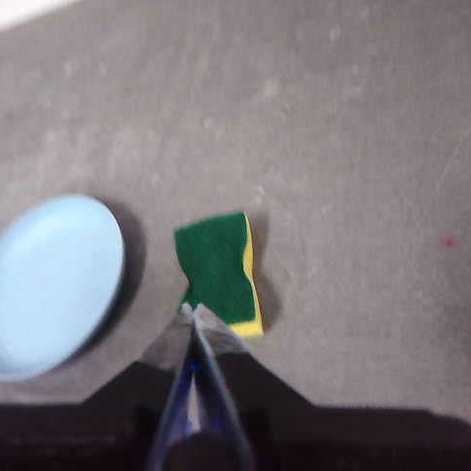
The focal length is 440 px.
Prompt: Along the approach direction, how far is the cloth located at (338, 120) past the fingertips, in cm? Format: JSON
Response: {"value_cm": 30.7}

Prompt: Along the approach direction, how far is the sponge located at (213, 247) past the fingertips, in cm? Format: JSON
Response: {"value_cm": 22.3}

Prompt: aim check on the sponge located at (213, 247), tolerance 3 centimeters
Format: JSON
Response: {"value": false}

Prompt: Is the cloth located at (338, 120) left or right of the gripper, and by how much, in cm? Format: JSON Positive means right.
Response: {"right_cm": 13.4}

